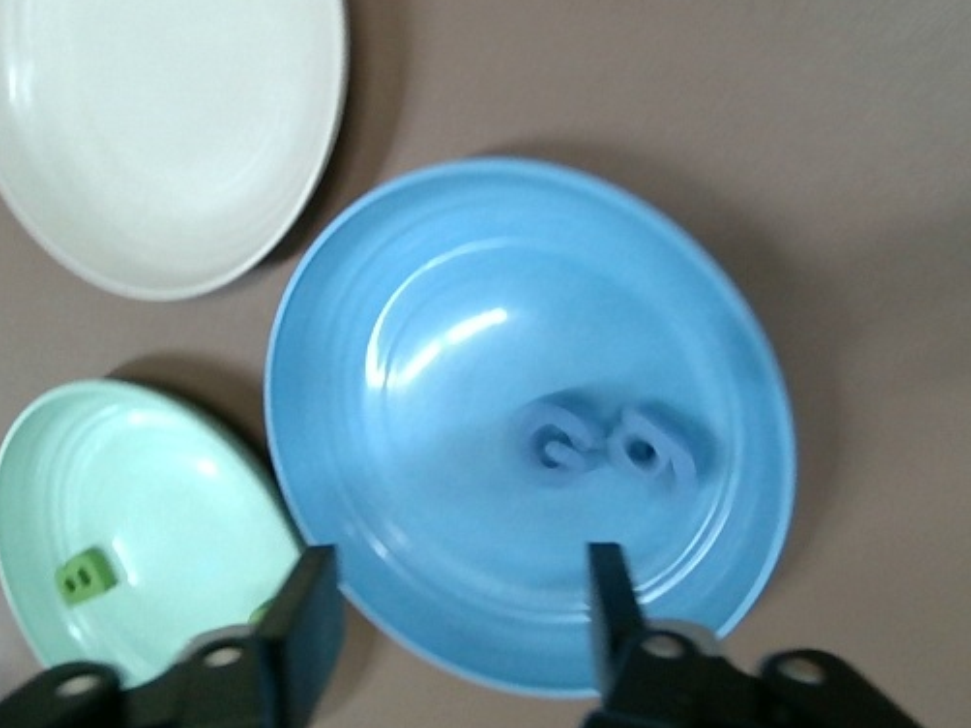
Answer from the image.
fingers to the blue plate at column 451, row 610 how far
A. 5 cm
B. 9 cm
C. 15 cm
C. 15 cm
